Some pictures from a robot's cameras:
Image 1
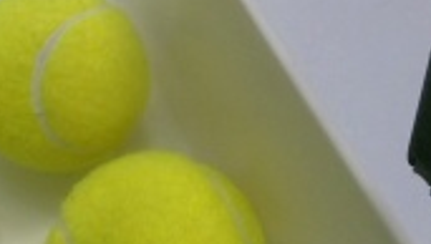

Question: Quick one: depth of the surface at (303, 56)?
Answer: Around 26.6 centimeters.

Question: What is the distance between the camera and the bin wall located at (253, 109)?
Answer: Around 16.3 centimeters.

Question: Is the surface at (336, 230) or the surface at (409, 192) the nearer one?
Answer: The surface at (336, 230).

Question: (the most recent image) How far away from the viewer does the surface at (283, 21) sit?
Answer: Around 27.4 centimeters.

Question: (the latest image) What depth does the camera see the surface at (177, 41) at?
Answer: Around 19.7 centimeters.

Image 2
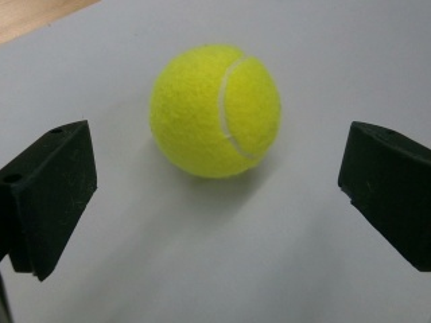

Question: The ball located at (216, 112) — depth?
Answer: Around 12.1 centimeters.

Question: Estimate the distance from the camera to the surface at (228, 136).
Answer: Around 12.4 centimeters.

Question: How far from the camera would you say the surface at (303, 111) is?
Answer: Around 20.0 centimeters.

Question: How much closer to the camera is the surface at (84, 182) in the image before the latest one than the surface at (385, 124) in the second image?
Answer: 3.2 centimeters.

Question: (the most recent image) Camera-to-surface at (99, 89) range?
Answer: Around 18.9 centimeters.

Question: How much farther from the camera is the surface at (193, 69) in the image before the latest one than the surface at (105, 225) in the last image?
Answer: 4.5 centimeters.

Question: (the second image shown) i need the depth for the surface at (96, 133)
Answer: Around 17.3 centimeters.

